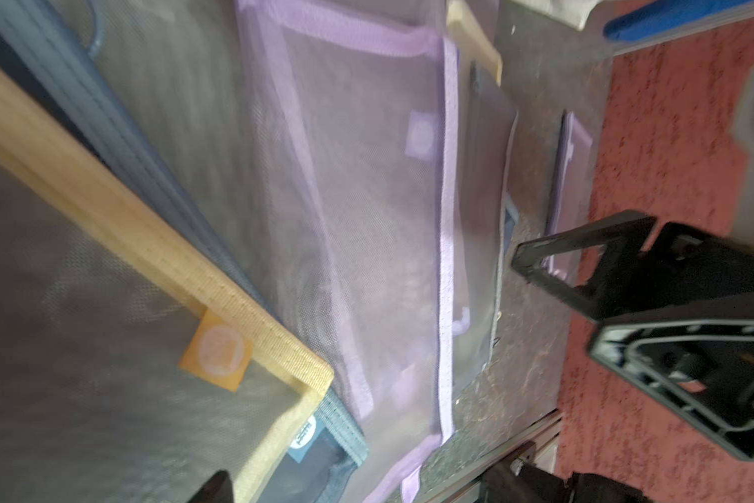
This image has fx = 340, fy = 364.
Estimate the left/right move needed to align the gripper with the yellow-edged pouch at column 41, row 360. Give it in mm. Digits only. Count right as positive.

-82

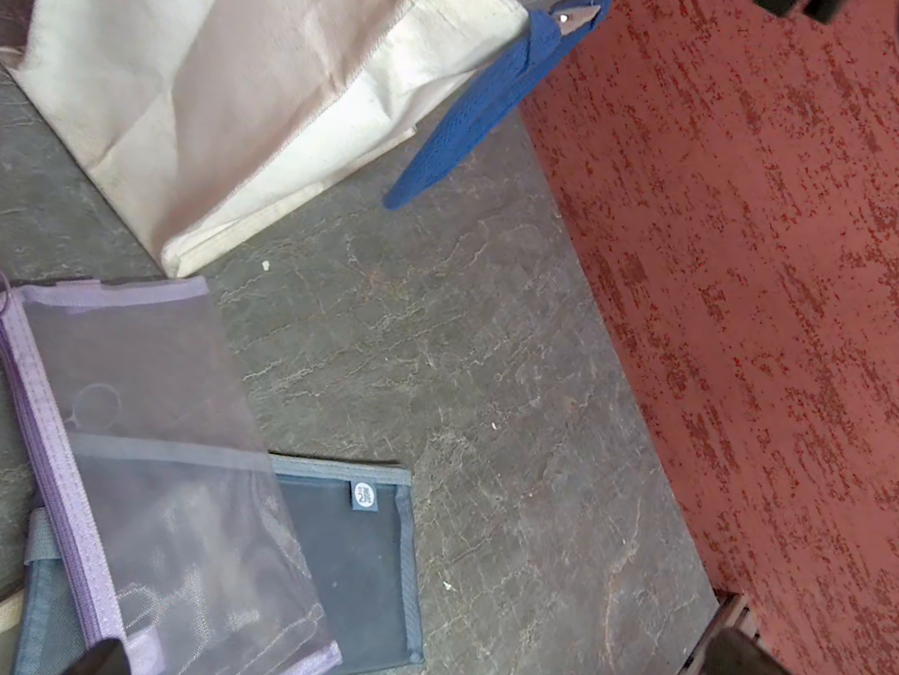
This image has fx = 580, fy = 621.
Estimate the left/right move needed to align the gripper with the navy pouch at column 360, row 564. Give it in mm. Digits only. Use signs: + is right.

-38

